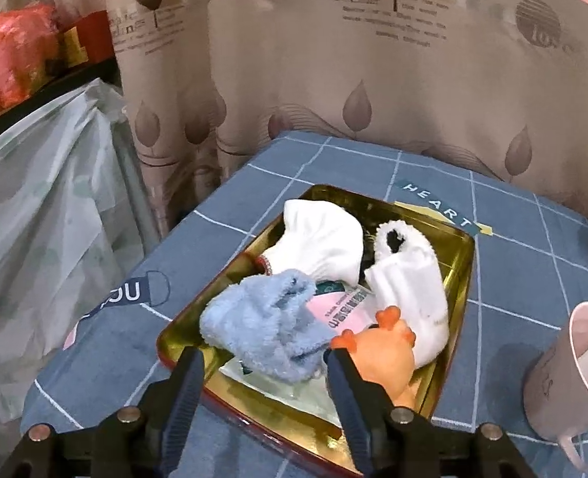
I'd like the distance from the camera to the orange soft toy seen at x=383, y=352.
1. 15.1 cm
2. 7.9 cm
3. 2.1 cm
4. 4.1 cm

1.

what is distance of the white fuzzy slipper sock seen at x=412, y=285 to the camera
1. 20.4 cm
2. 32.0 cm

1.

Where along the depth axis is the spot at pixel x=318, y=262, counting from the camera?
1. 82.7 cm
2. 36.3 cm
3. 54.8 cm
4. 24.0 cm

4.

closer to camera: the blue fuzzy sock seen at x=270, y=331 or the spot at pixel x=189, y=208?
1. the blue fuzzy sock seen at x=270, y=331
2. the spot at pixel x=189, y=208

1.

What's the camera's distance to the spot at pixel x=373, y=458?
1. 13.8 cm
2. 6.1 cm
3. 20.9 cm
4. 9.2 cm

2.

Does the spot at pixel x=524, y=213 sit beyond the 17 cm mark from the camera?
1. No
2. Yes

2.

